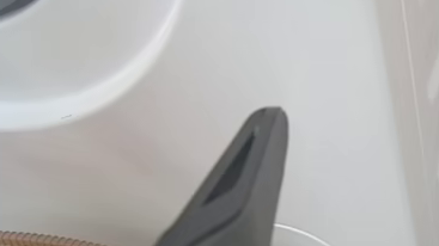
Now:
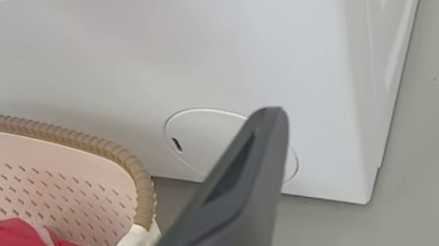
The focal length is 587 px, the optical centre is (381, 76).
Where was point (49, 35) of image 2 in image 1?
[102, 155]
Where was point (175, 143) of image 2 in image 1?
out of view
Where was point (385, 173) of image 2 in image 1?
out of view
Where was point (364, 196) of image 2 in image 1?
out of view
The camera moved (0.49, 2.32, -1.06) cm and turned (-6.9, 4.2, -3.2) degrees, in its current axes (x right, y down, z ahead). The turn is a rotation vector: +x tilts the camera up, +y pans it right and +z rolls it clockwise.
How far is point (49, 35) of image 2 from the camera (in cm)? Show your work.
In image 1: (102, 155)
Lens distortion: small
Without the rotation = (102, 155) rotated by (6.9, -4.2, 3.2) degrees = (47, 68)
Disparity in y = 68 − 35 = 33 px
Pixels from centre = 68 − 76 = -8 px
Depth = (focal length × move down − pixels from centre × move ahead) ÷ disparity = (587 × 2.32 − (-8) × (-1.06)) ÷ 33 = (1361.84 − 8.48) ÷ 33 = 1353.36 ÷ 33 = 41.0 cm
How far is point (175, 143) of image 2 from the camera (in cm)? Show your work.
In image 1: out of view, so can't triangulate
Estimated depth ≈ 47.2 cm
